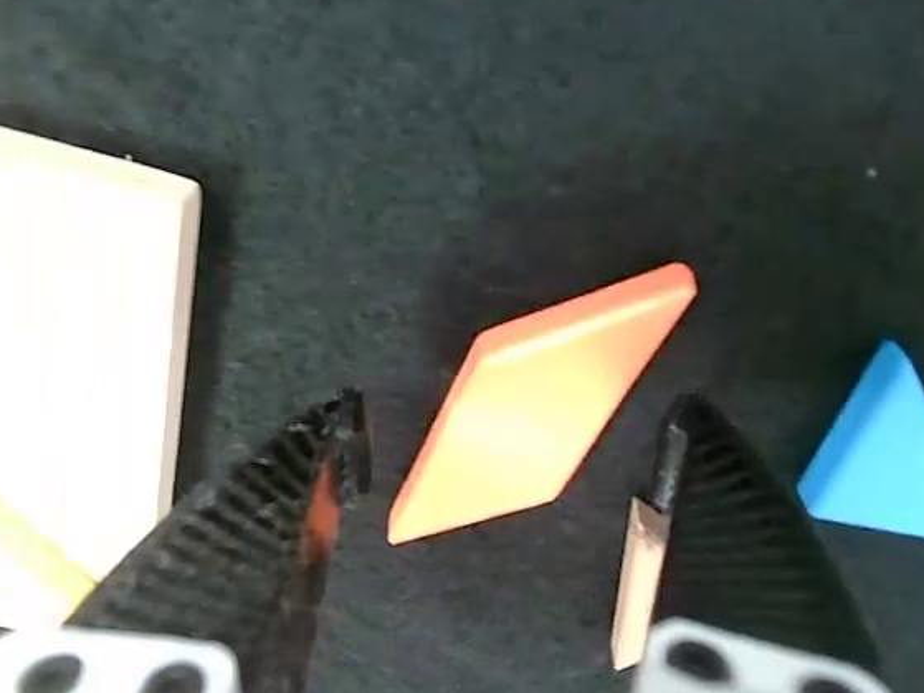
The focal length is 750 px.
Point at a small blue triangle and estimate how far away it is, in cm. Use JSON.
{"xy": [883, 472], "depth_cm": 12.9}
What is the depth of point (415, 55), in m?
0.104
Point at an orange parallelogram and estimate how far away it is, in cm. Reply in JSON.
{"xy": [544, 376], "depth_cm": 12.3}
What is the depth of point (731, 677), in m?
0.073
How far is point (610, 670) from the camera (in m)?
0.179
